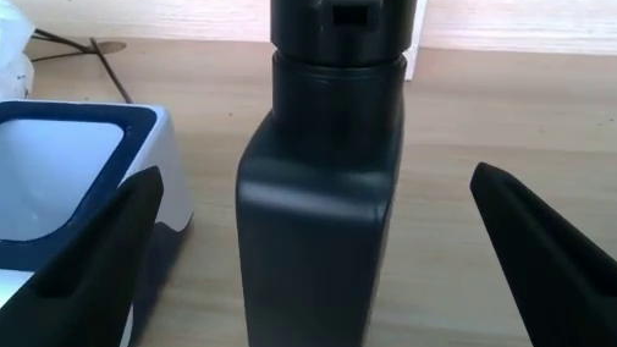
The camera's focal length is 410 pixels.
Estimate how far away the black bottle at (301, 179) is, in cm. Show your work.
Actual size ≈ 3.6 cm
Endpoints: (238, 172), (395, 191)
Size in the image = √((395 - 238)² + (191 - 172)²) = 158 px
Distance from the camera = focal length × actual size / size in the image = 410 × 3.6 / 158 = 9.3 cm
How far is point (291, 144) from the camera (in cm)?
9.5
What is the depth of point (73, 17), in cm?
49.0
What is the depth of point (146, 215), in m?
0.112
